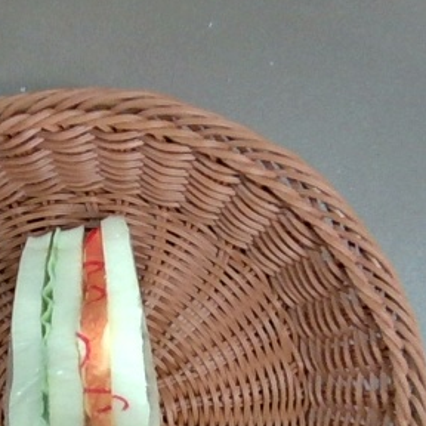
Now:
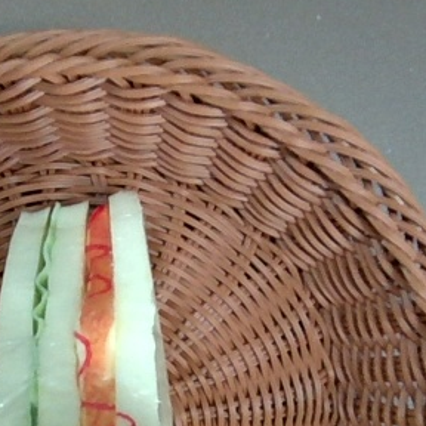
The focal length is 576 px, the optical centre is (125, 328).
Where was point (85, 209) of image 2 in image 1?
[81, 232]
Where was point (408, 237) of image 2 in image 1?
[351, 244]
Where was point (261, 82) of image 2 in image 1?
[220, 123]
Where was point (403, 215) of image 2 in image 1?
[344, 226]
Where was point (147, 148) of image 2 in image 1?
[131, 179]
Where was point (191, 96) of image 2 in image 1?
[163, 137]
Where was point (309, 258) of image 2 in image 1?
[274, 265]
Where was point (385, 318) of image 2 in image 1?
[339, 313]
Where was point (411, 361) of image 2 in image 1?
[363, 348]
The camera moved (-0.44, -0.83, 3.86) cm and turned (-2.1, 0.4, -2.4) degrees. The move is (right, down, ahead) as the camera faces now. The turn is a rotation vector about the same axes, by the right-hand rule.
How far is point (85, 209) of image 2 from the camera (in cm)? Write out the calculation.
Match in image 1: (81, 232)
Lens distortion: small
Without the rotation = (81, 232) rotated by (2.1, -0.4, 2.4) degrees = (81, 208)
Shift in x = 81 − 85 = -4 px, too small to triangulate
Estimated depth ≈ 20.8 cm
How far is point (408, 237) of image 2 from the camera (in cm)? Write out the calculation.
Match in image 1: (351, 244)
Lens distortion: small
Without the rotation = (351, 244) rotated by (2.1, -0.4, 2.4) degrees = (351, 232)
Shift in x = 351 − 408 = -57 px
Pixels from centre = 351 − 125 = 226 px
Depth = (focal length × move right − pixels from centre × move ahead) ÷ shift = (576 × (-0.44) − 226 × 3.86) ÷ (-57) = (-253.44 − 872.36) ÷ (-57) = -1125.8 ÷ (-57) = 19.8 cm
